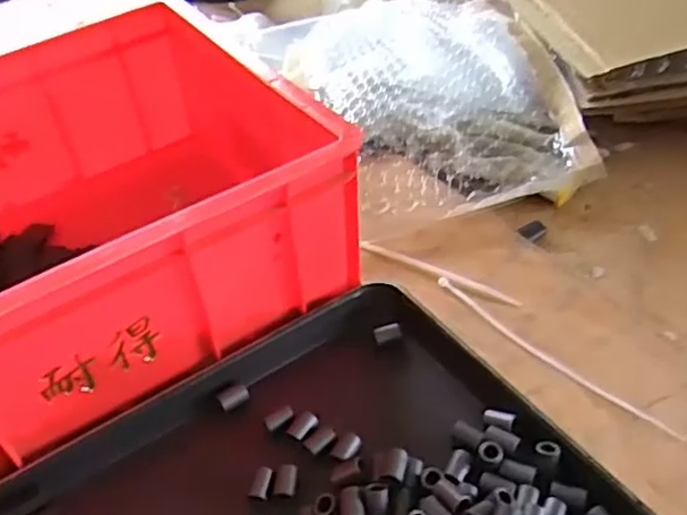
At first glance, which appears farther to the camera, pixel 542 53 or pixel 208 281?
pixel 542 53

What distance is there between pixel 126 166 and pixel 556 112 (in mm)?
398

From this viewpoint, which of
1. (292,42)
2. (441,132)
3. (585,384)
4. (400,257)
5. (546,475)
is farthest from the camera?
(292,42)

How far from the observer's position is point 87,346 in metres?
0.408

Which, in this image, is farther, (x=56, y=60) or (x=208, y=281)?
(x=56, y=60)

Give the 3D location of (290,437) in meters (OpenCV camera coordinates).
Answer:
(-0.033, 0.113, 0.441)

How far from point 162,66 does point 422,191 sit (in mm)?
259

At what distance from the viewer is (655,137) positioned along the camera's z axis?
0.665m

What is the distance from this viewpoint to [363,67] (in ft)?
2.175

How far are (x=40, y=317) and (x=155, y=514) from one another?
0.130 metres

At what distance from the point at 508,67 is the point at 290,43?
0.232 metres

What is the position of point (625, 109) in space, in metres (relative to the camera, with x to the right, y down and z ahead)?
(0.248, -0.130, 0.625)

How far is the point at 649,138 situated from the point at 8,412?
583mm

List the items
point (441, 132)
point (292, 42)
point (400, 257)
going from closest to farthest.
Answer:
1. point (400, 257)
2. point (441, 132)
3. point (292, 42)

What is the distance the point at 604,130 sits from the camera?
2.210 feet

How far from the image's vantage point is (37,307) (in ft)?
1.216

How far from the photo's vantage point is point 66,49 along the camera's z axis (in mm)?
573

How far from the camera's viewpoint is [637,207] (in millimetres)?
611

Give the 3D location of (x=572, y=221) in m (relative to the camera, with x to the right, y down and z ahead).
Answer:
(0.194, -0.031, 0.601)

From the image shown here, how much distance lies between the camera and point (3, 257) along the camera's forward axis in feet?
1.802

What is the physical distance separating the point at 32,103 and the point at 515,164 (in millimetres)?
413

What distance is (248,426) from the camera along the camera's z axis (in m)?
0.448

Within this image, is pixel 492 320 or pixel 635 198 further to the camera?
pixel 635 198
